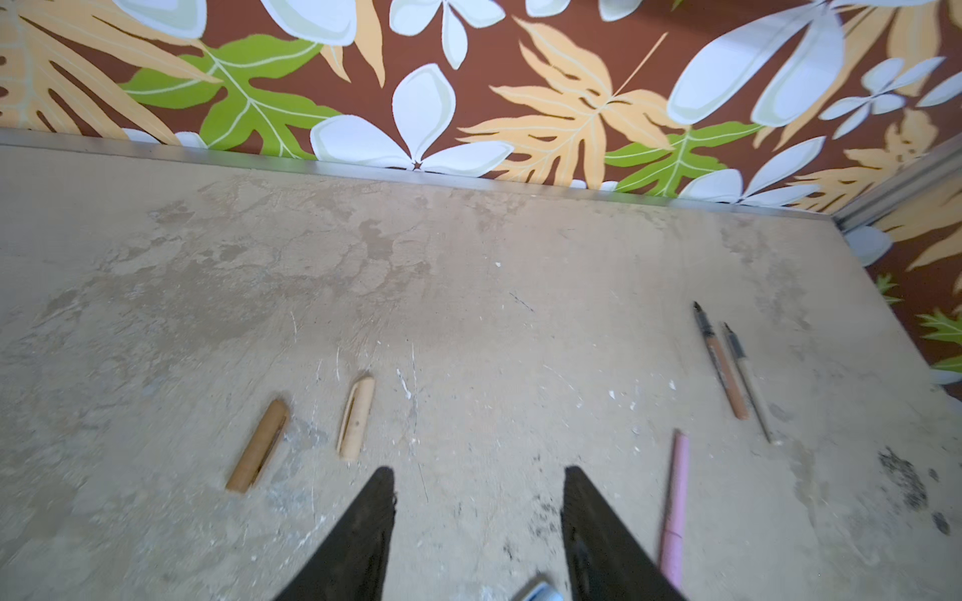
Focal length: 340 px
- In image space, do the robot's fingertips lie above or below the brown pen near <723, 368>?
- Below
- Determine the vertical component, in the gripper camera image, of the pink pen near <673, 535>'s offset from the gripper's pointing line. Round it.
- 0.19 metres down
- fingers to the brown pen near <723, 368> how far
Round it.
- 0.37 metres
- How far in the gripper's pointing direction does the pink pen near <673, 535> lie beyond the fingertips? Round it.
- 0.10 metres
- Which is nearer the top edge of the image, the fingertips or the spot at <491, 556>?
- The fingertips
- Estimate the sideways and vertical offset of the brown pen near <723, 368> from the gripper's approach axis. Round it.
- 0.26 metres right; 0.14 metres down
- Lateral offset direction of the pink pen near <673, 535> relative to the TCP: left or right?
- Right
